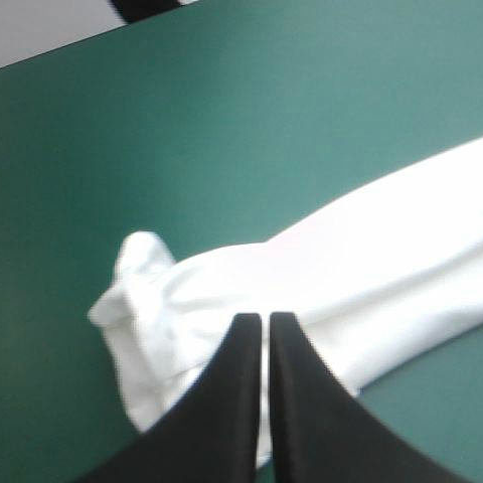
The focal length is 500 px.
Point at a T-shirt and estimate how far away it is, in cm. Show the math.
Position in the image: (398, 262)
Edges: (337, 201), (387, 370)
Size in pixels = sqrt((387 - 337)^2 + (370 - 201)^2) = 176 px
Actual size: about 13.0 cm
Distance from the camera = focal length * actual size / size in pixels = 500 * 13.0 / 176 = 36.9 cm
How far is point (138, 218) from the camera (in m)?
0.406
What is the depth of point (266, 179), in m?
0.412
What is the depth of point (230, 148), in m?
0.431
